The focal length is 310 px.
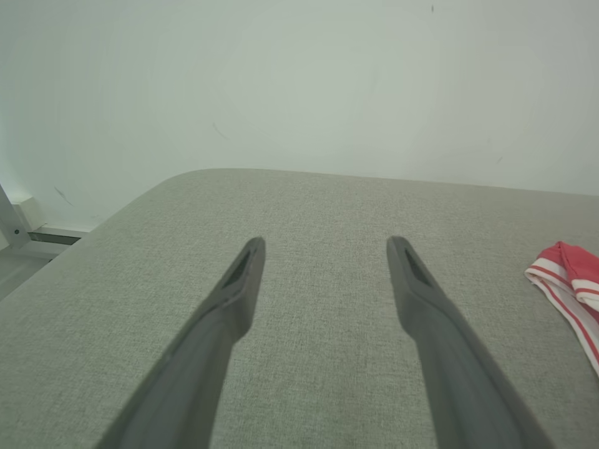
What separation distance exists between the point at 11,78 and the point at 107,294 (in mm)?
785

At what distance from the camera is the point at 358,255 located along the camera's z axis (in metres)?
0.287

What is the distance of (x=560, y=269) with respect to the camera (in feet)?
0.768

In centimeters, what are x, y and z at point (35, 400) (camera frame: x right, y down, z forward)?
(-16.8, 11.2, 19.0)

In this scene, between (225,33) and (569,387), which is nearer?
(569,387)

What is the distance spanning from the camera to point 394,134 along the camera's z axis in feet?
2.024

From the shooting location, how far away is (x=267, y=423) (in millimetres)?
176

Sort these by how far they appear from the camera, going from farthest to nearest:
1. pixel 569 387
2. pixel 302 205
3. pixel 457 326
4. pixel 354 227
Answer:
1. pixel 302 205
2. pixel 354 227
3. pixel 569 387
4. pixel 457 326

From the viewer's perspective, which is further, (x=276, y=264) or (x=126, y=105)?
(x=126, y=105)

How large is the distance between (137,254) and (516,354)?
34.4 cm

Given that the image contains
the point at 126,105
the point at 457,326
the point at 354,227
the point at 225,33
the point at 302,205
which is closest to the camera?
the point at 457,326

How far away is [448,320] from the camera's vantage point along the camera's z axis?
71 mm

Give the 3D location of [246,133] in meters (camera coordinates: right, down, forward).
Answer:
(-0.114, -0.199, 0.679)

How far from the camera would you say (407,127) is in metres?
0.606

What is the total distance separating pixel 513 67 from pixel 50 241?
3.854 feet

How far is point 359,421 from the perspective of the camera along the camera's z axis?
0.173 meters

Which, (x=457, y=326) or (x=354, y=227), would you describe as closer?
(x=457, y=326)

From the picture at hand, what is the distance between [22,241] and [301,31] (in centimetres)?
87.7

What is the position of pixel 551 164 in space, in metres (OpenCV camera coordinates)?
(0.517, -0.125, 0.578)

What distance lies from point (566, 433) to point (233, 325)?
0.700ft

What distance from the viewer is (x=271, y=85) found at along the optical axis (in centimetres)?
62.2

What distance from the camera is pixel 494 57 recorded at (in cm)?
52.0

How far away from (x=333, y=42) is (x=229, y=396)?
1.948 feet
